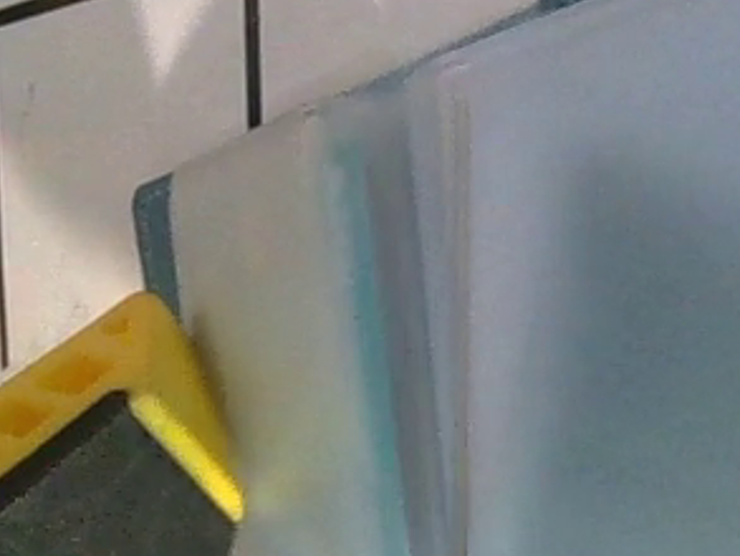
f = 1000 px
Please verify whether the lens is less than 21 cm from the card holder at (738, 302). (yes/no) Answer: yes
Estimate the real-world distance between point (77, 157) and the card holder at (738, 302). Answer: approx. 16.3 cm
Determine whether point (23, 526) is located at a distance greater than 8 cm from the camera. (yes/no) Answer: yes
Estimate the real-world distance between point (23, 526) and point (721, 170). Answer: approx. 9.7 cm
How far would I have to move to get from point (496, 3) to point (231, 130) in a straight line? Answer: approx. 6.2 cm
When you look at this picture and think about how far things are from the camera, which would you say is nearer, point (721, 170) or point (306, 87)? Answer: point (721, 170)
